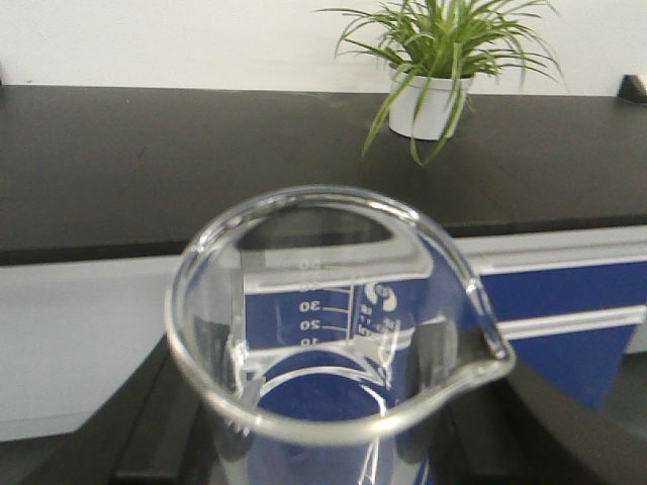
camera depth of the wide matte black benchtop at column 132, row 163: 83.4 cm.
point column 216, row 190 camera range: 76.9 cm.
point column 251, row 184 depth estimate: 79.7 cm.
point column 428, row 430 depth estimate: 9.1 cm.
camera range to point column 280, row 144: 96.1 cm.
